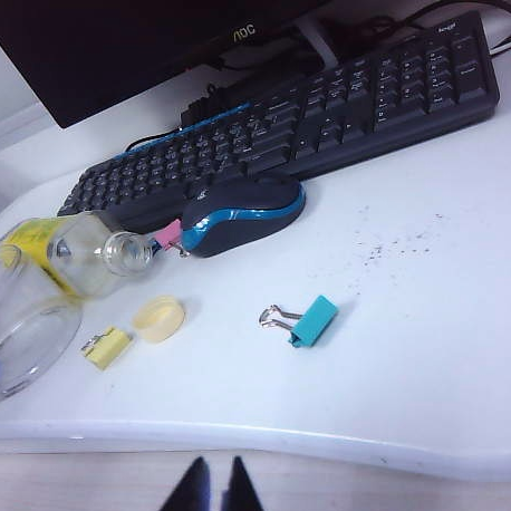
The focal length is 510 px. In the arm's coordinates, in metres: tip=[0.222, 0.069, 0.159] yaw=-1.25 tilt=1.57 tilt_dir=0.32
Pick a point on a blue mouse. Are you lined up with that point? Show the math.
Blue mouse: at (232, 214)
Where the gripper would land, going straight down: below the image
Error right in the image ≈ -0.049 m
Error up in the image ≈ 0.249 m
Image right, in the arm's axes = (cos(yaw), sin(yaw)) = (cos(-1.25), sin(-1.25)) = (0.315, -0.949)
Image up, in the arm's axes = (-sin(yaw), cos(yaw)) = (0.949, 0.315)
Move = error right · image right + error up · image up = -0.049 · (0.315, -0.949) + 0.249 · (0.949, 0.315) = (0.221, 0.125) m
Target = tip + move = (0.222, 0.069) + (0.221, 0.125) = (0.443, 0.194) m
Distance to move = √(0.221² + 0.125²) = 0.254 m
Lined up (within 0.02 m)? 0.254 ≥ 0.02, so no
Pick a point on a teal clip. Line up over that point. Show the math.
Teal clip: at (311, 324)
Where the gripper would land, going straight down: below the image
Error right in the image ≈ -0.007 m
Error up in the image ≈ 0.134 m
Image right, in the arm's axes = (cos(yaw), sin(yaw)) = (cos(-1.25), sin(-1.25)) = (0.315, -0.949)
Image up, in the arm's axes = (-sin(yaw), cos(yaw)) = (0.949, 0.315)
Move = error right · image right + error up · image up = -0.007 · (0.315, -0.949) + 0.134 · (0.949, 0.315) = (0.125, 0.049) m
Target = tip + move = (0.222, 0.069) + (0.125, 0.049) = (0.347, 0.118) m
Distance to move = √(0.125² + 0.049²) = 0.134 m
Lined up already (within 0.02 m)? 0.134 ≥ 0.02, so no
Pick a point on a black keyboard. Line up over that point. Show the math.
Black keyboard: at (415, 89)
Where the gripper would land, going straight down: below the image
Error right in the image ≈ 0.096 m
Error up in the image ≈ 0.316 m
Image right, in the arm's axes = (cos(yaw), sin(yaw)) = (cos(-1.25), sin(-1.25)) = (0.315, -0.949)
Image up, in the arm's axes = (-sin(yaw), cos(yaw)) = (0.949, 0.315)
Move = error right · image right + error up · image up = 0.096 · (0.315, -0.949) + 0.316 · (0.949, 0.315) = (0.330, 0.008) m
Target = tip + move = (0.222, 0.069) + (0.330, 0.008) = (0.552, 0.077) m
Distance to move = √(0.330² + 0.008²) = 0.330 m
Lined up already (within 0.02 m)? 0.330 ≥ 0.02, so no
